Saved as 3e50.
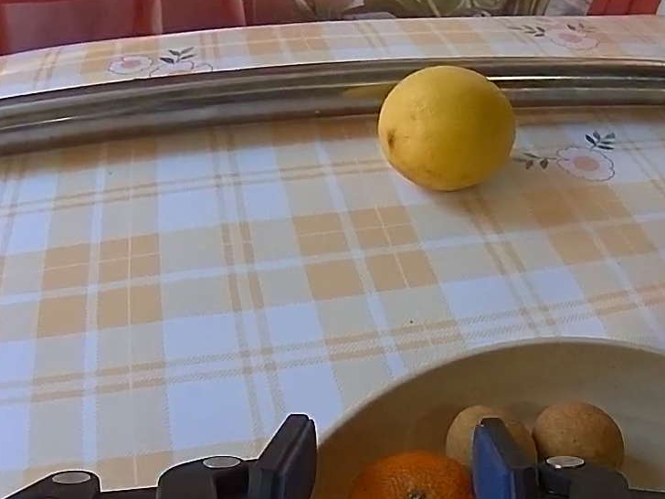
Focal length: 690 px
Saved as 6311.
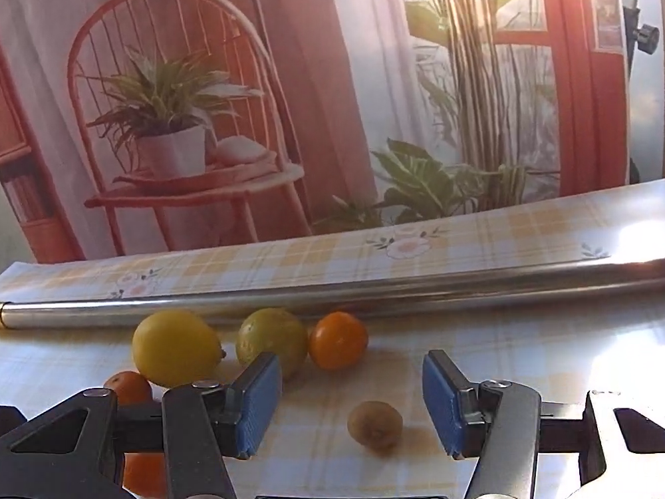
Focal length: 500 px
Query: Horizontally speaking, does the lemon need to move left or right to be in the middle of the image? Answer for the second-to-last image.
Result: left
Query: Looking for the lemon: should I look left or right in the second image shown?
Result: left
